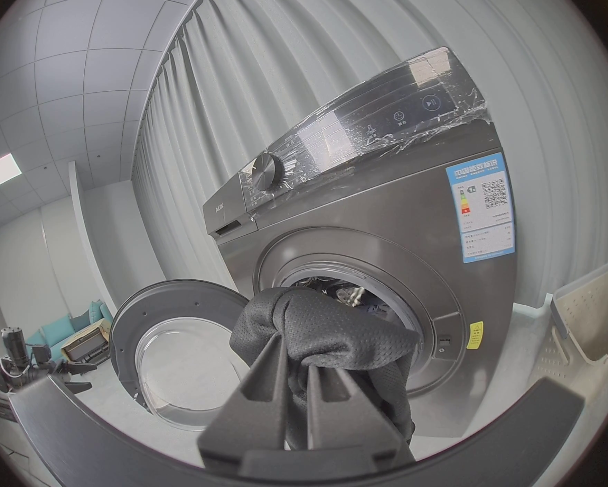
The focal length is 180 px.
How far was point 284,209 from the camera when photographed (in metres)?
0.287

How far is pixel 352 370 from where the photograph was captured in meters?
0.064

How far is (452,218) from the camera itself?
6.51 inches

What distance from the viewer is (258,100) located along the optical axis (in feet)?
2.544

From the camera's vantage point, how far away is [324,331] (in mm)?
70

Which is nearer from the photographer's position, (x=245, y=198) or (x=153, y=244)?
(x=245, y=198)

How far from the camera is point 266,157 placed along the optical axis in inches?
10.15

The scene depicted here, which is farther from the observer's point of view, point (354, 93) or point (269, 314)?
point (354, 93)

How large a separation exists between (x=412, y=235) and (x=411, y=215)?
0.026 m

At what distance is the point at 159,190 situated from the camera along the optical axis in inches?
76.22

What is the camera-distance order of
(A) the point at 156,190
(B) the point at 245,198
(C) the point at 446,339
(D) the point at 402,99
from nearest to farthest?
(D) the point at 402,99 → (C) the point at 446,339 → (B) the point at 245,198 → (A) the point at 156,190

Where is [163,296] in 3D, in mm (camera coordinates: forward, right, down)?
(326, -312, 121)

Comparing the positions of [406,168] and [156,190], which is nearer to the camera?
[406,168]

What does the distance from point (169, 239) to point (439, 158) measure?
9.627 ft

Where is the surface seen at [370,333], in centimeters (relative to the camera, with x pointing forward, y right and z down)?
(6.6, 2.7, 3.6)

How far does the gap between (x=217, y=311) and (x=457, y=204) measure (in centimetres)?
47.4

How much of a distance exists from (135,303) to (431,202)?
562 mm

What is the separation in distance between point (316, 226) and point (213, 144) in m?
1.259

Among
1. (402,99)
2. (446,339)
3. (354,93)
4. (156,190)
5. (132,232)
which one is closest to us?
(402,99)

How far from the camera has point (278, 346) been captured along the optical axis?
0.077 meters

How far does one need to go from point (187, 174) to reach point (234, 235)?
1.400 metres

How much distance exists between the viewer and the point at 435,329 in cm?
22.5

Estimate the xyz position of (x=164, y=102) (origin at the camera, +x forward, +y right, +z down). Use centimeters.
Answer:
(127.4, -149.1, -152.5)
